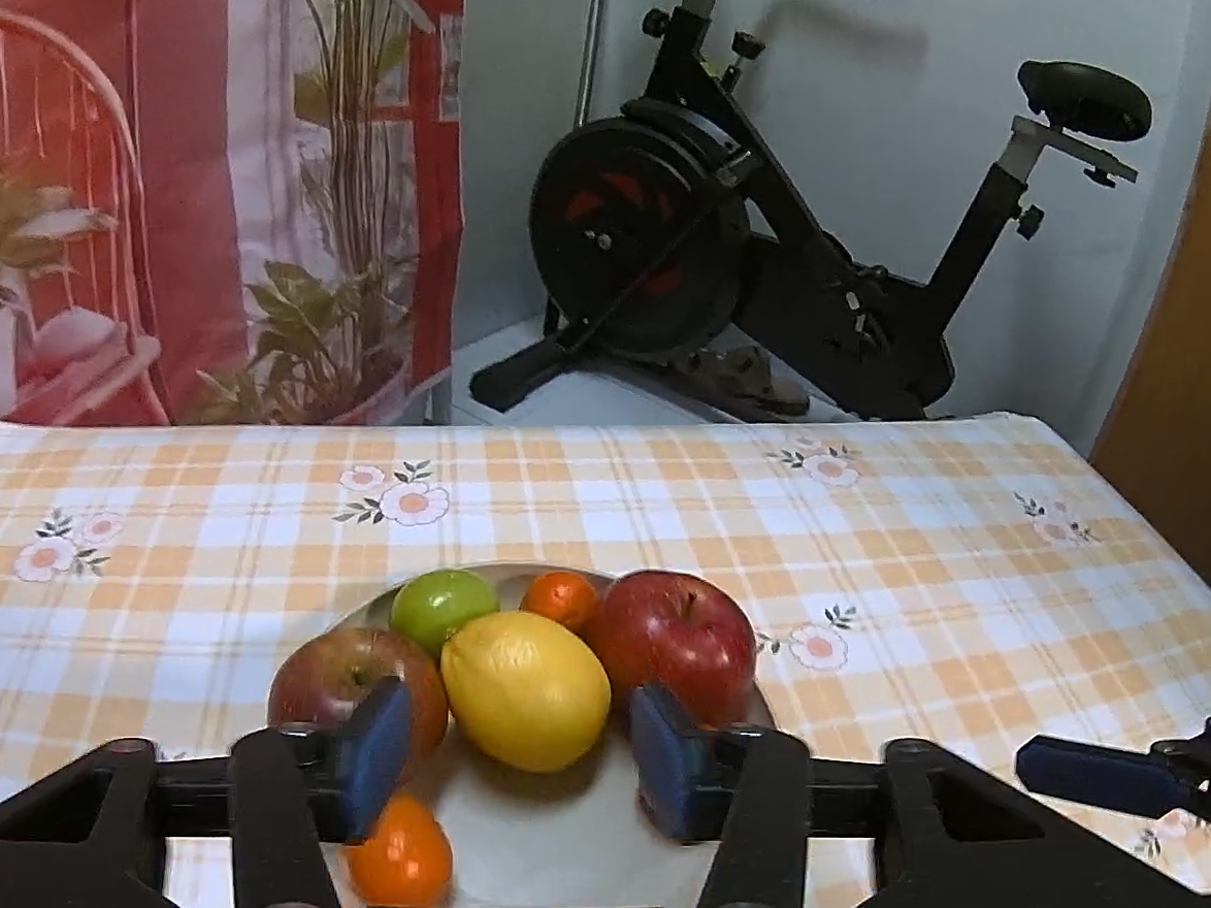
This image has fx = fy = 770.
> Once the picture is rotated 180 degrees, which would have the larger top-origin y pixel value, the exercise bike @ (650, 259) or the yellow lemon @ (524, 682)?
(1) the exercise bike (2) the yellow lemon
1
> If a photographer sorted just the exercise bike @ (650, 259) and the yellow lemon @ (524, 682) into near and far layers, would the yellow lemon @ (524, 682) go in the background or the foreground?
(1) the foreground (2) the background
1
